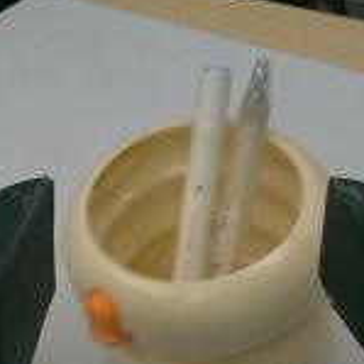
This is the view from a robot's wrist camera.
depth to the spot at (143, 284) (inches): 6.5
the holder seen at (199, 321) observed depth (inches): 6.4
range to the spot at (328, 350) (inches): 9.2
